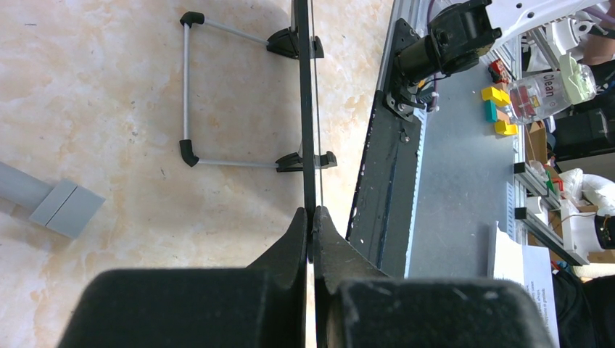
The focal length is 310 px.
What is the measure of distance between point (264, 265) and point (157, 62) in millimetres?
281

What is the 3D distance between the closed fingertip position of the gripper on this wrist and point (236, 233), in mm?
182

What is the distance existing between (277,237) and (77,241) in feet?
0.575

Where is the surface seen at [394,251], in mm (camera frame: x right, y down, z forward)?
(117, 111, 450)

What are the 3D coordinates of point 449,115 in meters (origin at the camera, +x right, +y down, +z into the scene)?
(0.279, -0.120, 0.637)

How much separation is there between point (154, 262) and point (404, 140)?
0.403 m

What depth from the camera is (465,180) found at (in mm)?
631

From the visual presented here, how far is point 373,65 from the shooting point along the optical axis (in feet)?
1.673

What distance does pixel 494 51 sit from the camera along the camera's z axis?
87.5 centimetres

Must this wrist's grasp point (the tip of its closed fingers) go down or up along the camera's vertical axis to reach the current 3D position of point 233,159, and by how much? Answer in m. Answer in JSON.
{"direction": "up", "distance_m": 0.035}

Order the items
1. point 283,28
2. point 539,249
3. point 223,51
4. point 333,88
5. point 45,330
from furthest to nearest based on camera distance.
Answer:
point 539,249 > point 333,88 > point 283,28 > point 223,51 > point 45,330

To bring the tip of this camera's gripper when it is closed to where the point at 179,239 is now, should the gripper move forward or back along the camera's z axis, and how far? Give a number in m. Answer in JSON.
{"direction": "forward", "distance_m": 0.127}

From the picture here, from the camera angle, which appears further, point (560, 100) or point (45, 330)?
point (560, 100)

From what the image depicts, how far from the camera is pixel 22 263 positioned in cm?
21.1

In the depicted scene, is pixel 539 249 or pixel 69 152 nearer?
pixel 69 152

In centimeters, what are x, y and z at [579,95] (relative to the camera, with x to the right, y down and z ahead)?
(61.0, -18.0, 70.7)

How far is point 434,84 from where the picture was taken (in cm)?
60.9

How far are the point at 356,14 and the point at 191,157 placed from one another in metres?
0.370

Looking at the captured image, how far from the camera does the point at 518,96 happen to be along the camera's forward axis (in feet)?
2.717

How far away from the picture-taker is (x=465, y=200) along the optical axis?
61.3 cm

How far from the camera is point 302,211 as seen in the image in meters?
0.133

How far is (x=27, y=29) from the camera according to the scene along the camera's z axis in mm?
236

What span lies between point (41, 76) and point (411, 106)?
48.5 centimetres

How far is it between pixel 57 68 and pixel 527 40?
1.282 m

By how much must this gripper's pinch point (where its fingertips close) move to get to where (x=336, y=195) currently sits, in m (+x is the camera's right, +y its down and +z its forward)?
(0.030, 0.008, 0.256)

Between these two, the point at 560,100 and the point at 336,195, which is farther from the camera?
the point at 560,100

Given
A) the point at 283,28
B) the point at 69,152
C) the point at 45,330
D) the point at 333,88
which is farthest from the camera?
the point at 333,88
